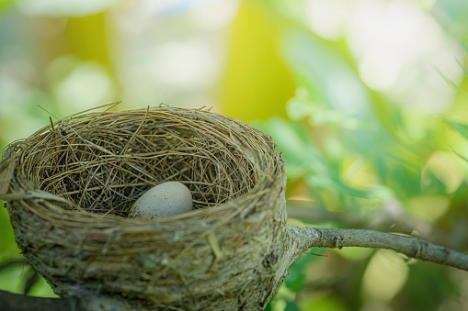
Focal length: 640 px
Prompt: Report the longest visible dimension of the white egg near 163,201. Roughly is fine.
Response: 2 cm

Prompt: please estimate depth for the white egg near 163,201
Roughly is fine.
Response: 18 cm

